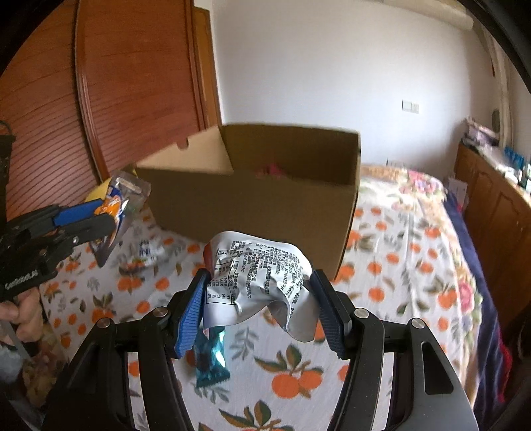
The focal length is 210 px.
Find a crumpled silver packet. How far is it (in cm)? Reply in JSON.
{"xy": [259, 275], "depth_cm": 9.6}
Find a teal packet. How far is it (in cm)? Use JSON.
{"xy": [211, 358], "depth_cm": 14.8}
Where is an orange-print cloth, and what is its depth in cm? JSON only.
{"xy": [392, 265], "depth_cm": 22.9}
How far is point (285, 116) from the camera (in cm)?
185.0
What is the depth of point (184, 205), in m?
0.257
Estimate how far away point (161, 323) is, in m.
0.067
